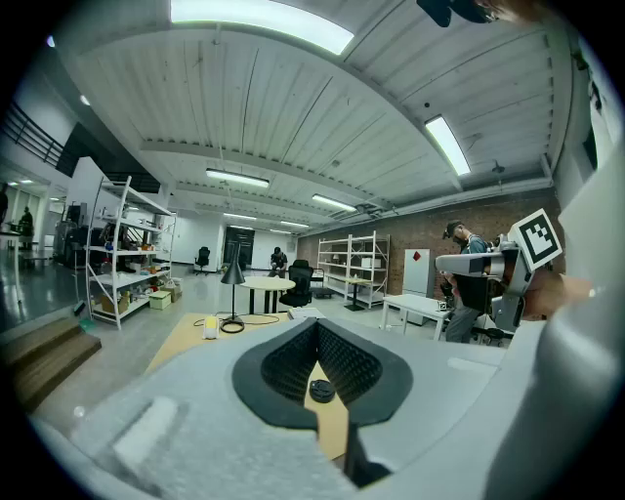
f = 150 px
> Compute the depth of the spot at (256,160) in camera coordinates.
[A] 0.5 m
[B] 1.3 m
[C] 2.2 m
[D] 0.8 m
C
